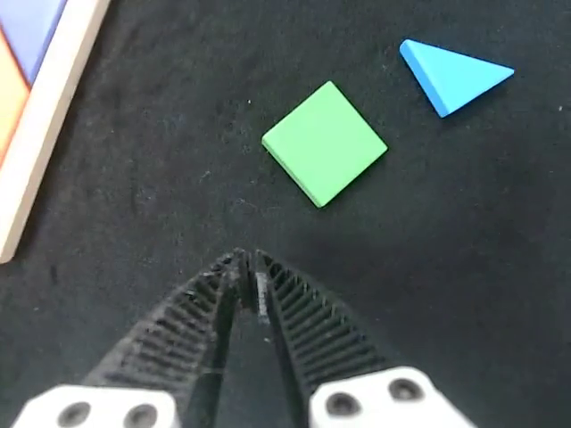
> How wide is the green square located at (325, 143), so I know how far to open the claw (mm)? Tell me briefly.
Probably around 36 millimetres.
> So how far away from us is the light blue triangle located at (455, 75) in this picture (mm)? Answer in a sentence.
The depth is 163 millimetres.
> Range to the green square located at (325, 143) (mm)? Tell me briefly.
Close to 155 millimetres.
